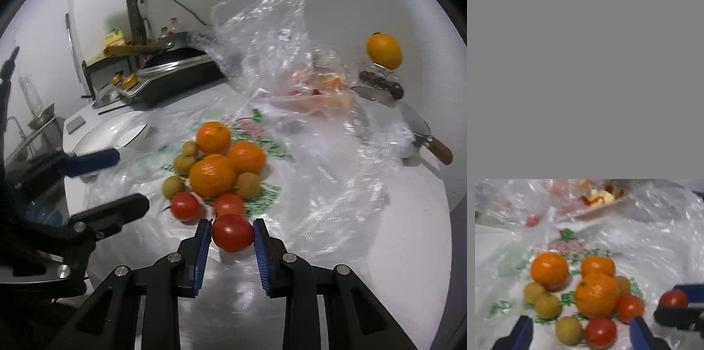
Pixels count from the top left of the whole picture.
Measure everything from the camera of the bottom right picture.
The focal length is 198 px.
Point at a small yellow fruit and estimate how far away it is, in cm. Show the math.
Location: (570, 330)
Opposite edges: (555, 331), (583, 330)
Span in the image = sqrt((583 - 555)^2 + (331 - 330)^2) = 28 px
Real span ≈ 2.4 cm
Depth = focal length * real span / span in the image = 198 * 2.4 / 28 = 17.0 cm
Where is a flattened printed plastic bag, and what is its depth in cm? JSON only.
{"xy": [568, 247], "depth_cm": 27.2}
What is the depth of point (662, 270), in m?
0.241
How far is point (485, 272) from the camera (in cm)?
22.6
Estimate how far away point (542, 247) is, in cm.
26.9
